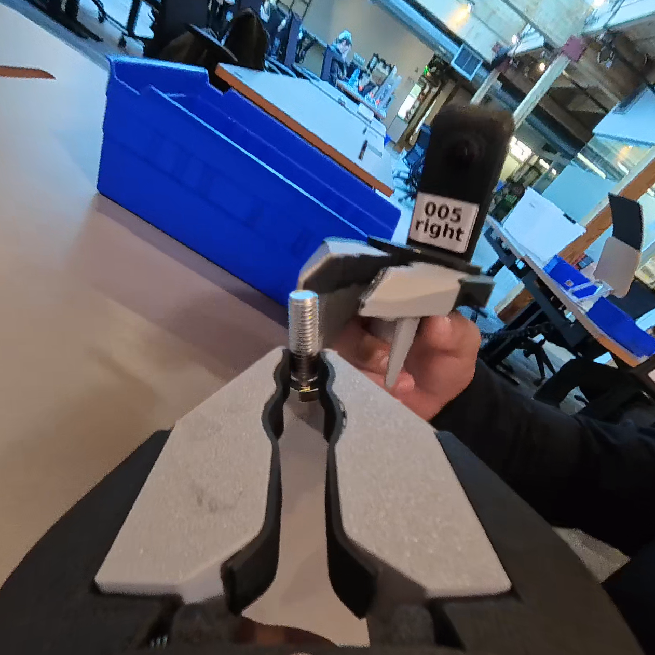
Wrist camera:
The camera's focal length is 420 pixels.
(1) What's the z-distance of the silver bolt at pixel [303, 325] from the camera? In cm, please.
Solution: Maybe 13.6 cm.
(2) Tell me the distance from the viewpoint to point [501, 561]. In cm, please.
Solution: It's roughly 6.4 cm from the lens.
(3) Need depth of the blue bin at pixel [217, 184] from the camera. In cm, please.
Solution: It's 36.3 cm away.
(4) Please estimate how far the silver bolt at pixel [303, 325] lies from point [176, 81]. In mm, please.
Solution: 417 mm or so.
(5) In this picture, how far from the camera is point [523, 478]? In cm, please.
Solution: Maybe 36.6 cm.
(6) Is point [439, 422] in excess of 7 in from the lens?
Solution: yes
